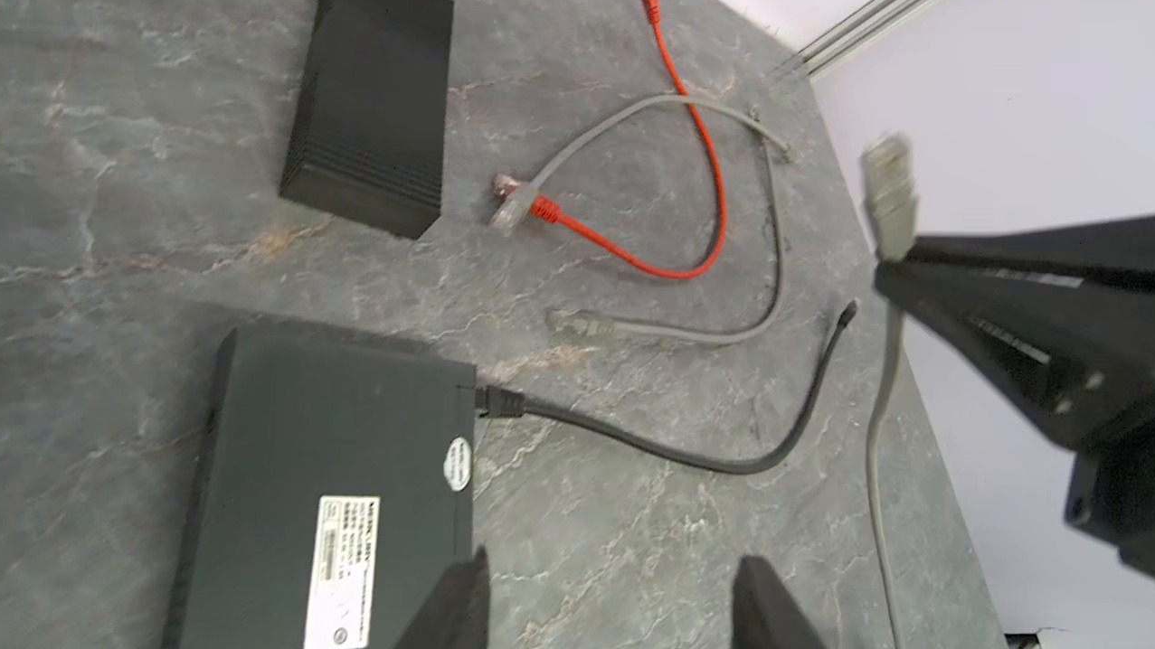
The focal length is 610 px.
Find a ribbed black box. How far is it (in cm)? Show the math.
Pixel: (373, 94)
Opposite edges: (304, 73), (445, 101)
Span in the image = √((445 − 304)² + (101 − 73)²) = 144 px
True span ≈ 6.8 cm
Distance = focal length × true span / span in the image = 610 × 6.8 / 144 = 28.8 cm
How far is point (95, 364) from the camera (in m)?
0.209
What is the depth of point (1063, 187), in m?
0.694
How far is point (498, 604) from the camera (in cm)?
27.4
